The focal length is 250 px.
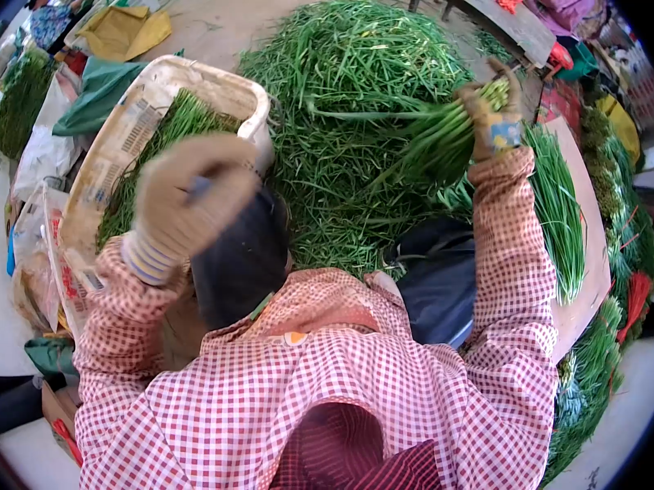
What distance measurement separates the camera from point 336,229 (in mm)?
761

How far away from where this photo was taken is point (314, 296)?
0.36 meters

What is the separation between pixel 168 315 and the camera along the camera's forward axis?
79.0 cm

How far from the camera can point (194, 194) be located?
15.7 centimetres

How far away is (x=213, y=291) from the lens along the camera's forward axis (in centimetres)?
35.0

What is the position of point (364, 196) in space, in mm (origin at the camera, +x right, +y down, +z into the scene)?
(114, -146, 739)

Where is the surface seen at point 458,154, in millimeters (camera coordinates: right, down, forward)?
(186, -124, 300)

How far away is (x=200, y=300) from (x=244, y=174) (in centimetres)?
29.1

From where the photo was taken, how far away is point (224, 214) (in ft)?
0.57

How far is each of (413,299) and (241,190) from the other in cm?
33.9

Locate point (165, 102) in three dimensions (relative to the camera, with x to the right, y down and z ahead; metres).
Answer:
(-0.522, -0.470, 0.597)

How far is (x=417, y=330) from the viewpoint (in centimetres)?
38.3

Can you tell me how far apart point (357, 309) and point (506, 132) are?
0.978 feet

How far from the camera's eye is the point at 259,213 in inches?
15.86

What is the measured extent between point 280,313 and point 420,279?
25.9 centimetres

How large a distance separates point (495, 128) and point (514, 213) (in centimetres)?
9.8

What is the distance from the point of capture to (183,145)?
14.4 cm

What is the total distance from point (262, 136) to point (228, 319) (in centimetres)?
44.0
